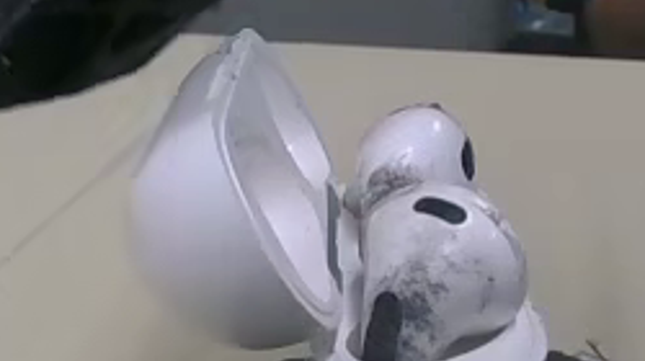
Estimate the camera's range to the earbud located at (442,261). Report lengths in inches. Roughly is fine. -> 3 in.
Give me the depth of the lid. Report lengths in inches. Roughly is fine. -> 3 in.
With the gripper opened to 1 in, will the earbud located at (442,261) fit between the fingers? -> Yes.
